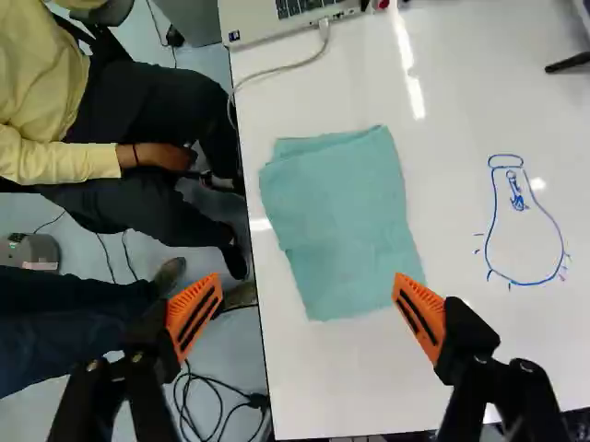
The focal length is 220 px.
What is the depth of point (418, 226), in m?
0.288
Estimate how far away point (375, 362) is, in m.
0.268
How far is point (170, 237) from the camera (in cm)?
61.4
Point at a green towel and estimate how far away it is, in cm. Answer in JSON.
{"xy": [346, 231], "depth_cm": 28.5}
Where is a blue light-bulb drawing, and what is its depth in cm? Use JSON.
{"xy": [493, 235], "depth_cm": 27.3}
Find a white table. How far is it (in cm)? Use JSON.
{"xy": [350, 397], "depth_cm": 26.5}
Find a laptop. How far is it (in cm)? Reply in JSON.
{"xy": [268, 20], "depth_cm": 34.2}
